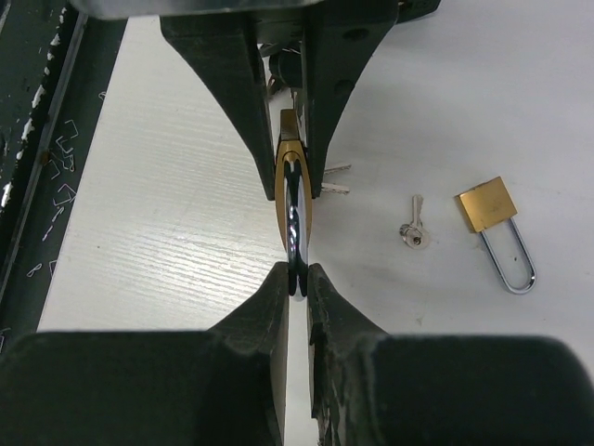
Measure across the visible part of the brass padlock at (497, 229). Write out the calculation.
True size ≈ 7.3 cm
Edge pixels: (476, 186), (528, 290)
Apparent size = √((528 - 476)² + (290 - 186)²) = 116 px
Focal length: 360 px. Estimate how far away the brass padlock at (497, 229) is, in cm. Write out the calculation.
Depth = focal length × true size / apparent size = 360 × 7.3 / 116 = 22.7 cm
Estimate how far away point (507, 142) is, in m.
0.236
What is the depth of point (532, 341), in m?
0.034
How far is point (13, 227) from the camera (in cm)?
24.9
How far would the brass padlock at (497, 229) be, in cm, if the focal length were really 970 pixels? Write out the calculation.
Depth = focal length × true size / apparent size = 970 × 7.3 / 116 = 61.0 cm
